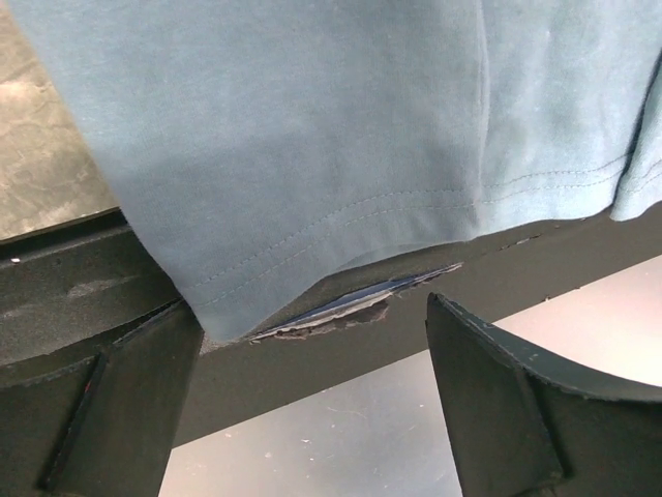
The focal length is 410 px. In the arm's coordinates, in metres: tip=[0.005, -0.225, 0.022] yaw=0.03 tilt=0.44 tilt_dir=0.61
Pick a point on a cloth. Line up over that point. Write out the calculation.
Cloth: pixel (279, 144)
Going straight down, the gripper lands at: (308, 290)
Offset right in the image ≈ -0.005 m
Offset up in the image ≈ 0.055 m
Image right, in the arm's axes = (cos(yaw), sin(yaw)) = (cos(0.03), sin(0.03)) = (1.000, 0.030)
Image up, in the arm's axes = (-sin(yaw), cos(yaw)) = (-0.030, 1.000)
Move = offset right × image right + offset up × image up = -0.005 × (1.000, 0.030) + 0.055 × (-0.030, 1.000) = (-0.007, 0.055) m
New position = tip + move = (0.005, -0.225) + (-0.007, 0.055) = (-0.002, -0.170) m
Distance to move = √((-0.007)² + 0.055²) = 0.055 m
Lined up before moving (within 0.02 m)? 0.055 ≥ 0.02, so no
